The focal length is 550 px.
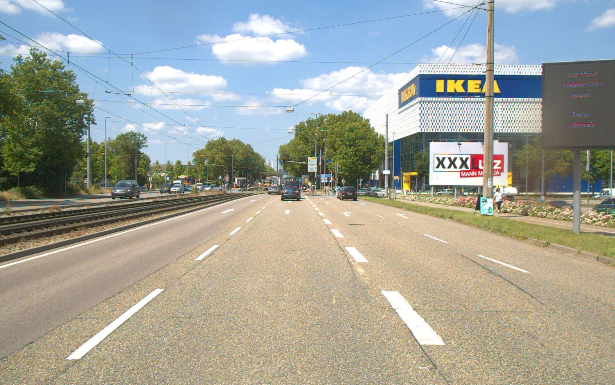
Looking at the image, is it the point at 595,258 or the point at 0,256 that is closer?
the point at 0,256

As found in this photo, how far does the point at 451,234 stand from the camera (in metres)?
19.0

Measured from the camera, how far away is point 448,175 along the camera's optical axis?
56464mm

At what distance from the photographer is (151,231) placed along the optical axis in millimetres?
17555

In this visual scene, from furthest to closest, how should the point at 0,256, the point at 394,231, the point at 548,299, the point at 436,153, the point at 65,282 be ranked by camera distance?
1. the point at 436,153
2. the point at 394,231
3. the point at 0,256
4. the point at 65,282
5. the point at 548,299

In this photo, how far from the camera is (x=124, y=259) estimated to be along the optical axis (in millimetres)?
10967

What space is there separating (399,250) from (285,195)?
132 feet

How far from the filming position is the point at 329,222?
76.1ft

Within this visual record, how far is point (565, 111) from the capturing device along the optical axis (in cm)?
1780

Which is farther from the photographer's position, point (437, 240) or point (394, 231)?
point (394, 231)

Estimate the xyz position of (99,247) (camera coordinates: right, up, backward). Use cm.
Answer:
(-491, -124, -1298)

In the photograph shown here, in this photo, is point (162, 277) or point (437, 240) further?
point (437, 240)

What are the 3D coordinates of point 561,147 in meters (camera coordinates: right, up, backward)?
(8.26, 1.41, -17.86)

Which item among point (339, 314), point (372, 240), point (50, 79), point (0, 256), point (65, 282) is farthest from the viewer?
point (50, 79)

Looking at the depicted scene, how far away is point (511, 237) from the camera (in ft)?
60.2

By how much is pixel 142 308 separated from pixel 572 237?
557 inches

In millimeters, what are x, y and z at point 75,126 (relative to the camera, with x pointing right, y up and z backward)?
(-26335, 7110, -62276)

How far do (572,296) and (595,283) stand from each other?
1.80 metres

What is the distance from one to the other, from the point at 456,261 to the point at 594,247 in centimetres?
452

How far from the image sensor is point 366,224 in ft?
74.5

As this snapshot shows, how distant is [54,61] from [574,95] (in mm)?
57024

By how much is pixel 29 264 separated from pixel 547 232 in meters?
15.3

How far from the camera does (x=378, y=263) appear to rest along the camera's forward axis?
11.0 meters
